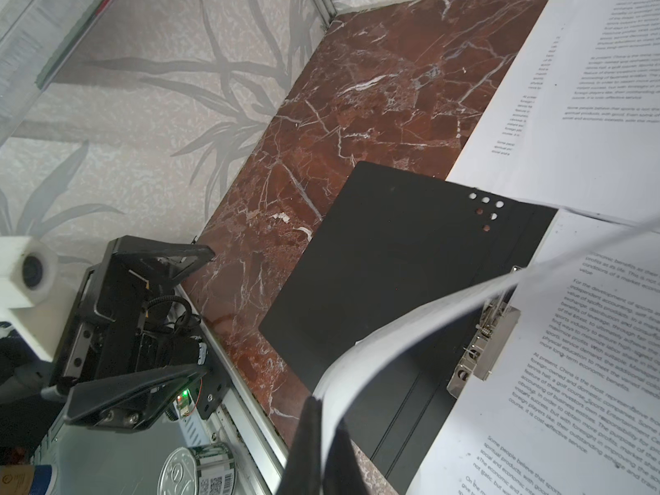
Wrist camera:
the silver metal clip at x=485, y=342 depth: 0.277 m
larger camera distance the point at x=210, y=209 or the point at x=532, y=307: the point at x=210, y=209
farther one between the point at x=293, y=89 and the point at x=466, y=400: the point at x=293, y=89
the point at x=473, y=20-the point at x=522, y=391 closer to camera: the point at x=522, y=391
measured depth of the point at x=373, y=194: 0.422 m
spatial distance the point at x=532, y=307 to the silver metal clip at x=485, y=342: 0.053 m
